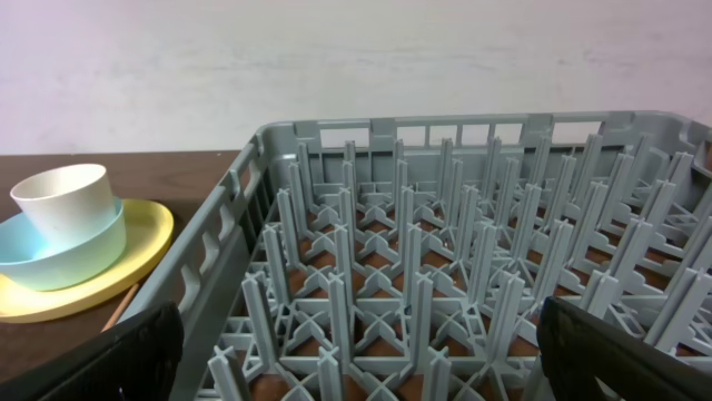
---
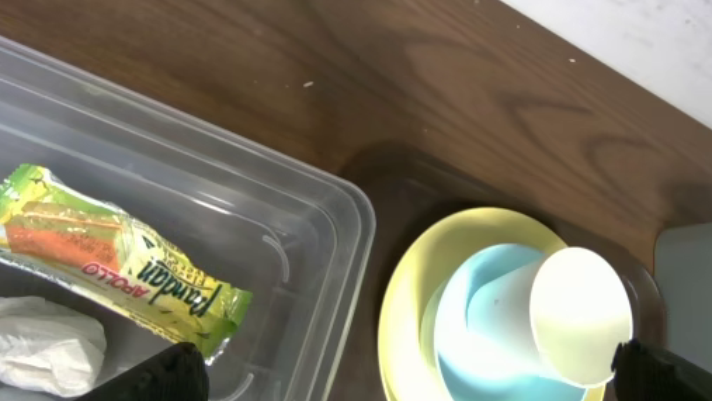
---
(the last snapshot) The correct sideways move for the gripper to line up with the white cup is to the right.
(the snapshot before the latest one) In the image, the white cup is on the left.
